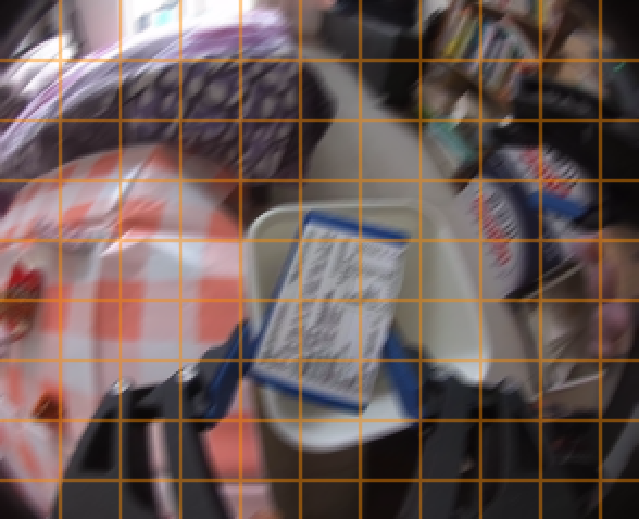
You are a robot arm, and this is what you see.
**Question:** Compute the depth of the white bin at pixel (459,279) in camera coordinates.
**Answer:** Roughly 0.244 m

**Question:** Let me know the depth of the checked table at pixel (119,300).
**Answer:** Roughly 0.177 m

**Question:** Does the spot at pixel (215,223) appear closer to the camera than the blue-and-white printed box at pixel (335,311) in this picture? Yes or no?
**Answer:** No

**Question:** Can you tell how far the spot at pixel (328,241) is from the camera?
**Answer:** Roughly 0.123 m

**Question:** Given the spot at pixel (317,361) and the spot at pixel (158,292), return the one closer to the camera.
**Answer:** The spot at pixel (317,361)

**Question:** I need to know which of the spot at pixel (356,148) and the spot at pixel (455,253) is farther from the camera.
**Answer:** The spot at pixel (356,148)

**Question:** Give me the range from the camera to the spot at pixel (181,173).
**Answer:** Roughly 0.284 m

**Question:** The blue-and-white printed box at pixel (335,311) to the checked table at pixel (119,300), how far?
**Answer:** Roughly 0.206 m

